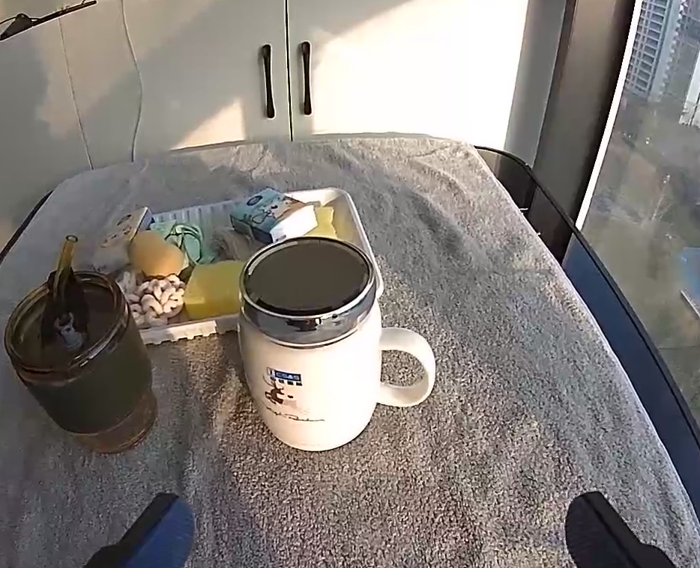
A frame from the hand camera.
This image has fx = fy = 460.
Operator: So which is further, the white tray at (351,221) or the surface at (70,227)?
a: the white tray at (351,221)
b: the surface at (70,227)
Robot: b
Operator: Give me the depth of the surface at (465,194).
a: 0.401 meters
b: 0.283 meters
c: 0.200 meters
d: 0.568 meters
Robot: d
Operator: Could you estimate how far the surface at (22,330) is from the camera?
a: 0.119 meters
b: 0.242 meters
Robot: b
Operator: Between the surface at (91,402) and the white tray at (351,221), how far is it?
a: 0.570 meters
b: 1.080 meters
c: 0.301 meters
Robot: c
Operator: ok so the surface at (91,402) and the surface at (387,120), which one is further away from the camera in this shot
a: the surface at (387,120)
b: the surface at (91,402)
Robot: a
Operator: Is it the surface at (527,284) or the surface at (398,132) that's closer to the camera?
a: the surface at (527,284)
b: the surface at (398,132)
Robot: a
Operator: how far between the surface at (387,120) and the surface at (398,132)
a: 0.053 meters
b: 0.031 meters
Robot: b
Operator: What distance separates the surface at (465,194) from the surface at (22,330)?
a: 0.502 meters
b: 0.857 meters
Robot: a
